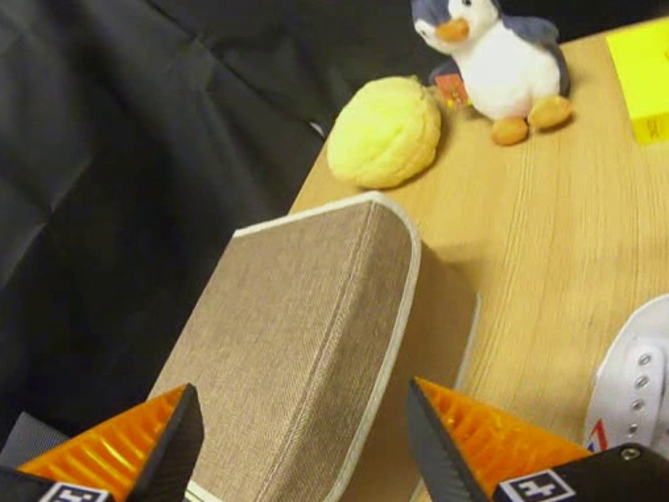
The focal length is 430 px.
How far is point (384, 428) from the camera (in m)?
0.239
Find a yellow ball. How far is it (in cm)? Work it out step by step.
Position in the image: (384, 132)
Opposite edges: (330, 133), (444, 133)
Apparent span = 444 - 330 = 114 px
Real span ≈ 14.5 cm
Depth = focal length × real span / apparent span = 430 × 14.5 / 114 = 54.7 cm
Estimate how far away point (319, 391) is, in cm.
21.7
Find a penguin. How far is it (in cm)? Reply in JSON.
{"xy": [499, 57], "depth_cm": 40.8}
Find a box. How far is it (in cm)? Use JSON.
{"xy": [294, 348], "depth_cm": 24.9}
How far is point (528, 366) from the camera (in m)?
0.283
